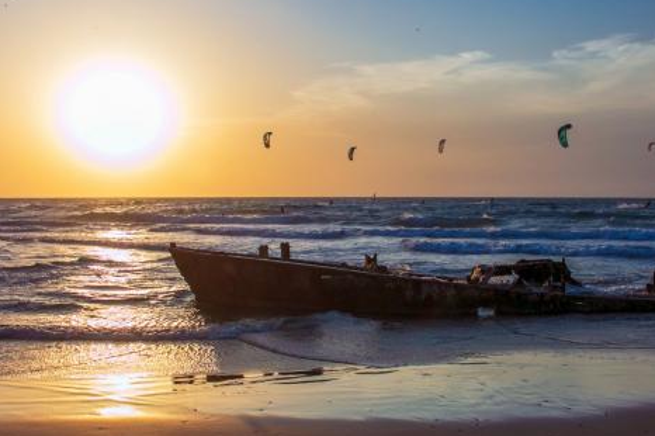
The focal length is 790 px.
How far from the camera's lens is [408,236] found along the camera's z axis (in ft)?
140

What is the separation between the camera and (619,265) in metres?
25.5

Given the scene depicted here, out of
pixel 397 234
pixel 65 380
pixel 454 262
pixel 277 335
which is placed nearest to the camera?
pixel 65 380

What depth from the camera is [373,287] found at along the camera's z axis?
11552 mm

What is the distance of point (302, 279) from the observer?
39.5 ft

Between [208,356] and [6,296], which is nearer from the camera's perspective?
[208,356]

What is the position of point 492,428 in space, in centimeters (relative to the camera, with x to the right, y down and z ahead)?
(104, 132, 487)

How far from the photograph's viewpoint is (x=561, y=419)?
5098 mm

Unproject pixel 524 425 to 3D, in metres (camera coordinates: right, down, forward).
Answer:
(1.26, 1.32, 4.92)

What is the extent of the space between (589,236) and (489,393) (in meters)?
35.7

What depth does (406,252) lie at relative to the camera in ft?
105

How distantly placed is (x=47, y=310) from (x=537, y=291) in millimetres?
7658

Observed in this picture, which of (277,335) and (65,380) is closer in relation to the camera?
(65,380)

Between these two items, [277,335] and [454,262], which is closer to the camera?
[277,335]

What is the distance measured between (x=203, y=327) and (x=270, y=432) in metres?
6.39

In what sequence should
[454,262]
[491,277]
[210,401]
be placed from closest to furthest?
[210,401]
[491,277]
[454,262]

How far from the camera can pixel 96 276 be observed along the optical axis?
1856 cm

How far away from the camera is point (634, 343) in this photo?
8.81m

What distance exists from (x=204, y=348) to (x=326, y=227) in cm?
4238

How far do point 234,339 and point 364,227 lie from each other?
136 feet

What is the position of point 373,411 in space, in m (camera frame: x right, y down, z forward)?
(0.32, 1.35, 5.47)

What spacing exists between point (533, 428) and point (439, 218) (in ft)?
177

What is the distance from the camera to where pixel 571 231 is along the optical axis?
42161 millimetres
